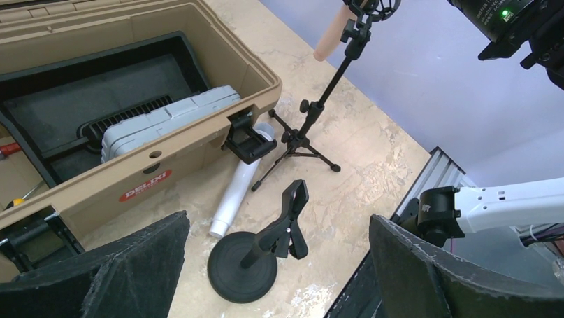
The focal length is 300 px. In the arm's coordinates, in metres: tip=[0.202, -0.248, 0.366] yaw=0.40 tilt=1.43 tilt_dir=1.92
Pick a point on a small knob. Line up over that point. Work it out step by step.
Small knob: at (304, 106)
Spot straight below the gripper: (209, 316)
Gap right in the picture ≈ 0.094 m
Gap up in the picture ≈ 0.297 m
Picture right, in the arm's axes = (cos(yaw), sin(yaw)) = (cos(0.40), sin(0.40)) = (0.921, 0.389)
Picture up, in the arm's axes = (-sin(yaw), cos(yaw)) = (-0.389, 0.921)
Move = gap right * picture right + gap up * picture up = 0.094 * (0.921, 0.389) + 0.297 * (-0.389, 0.921) = (-0.029, 0.310) m
Target = tip + move = (0.202, -0.248) + (-0.029, 0.310) = (0.173, 0.062) m
Length of the move = sqrt((-0.029)^2 + 0.310^2) = 0.311 m
Lined up to begin with (within 0.02 m)? 0.311 >= 0.02, so no
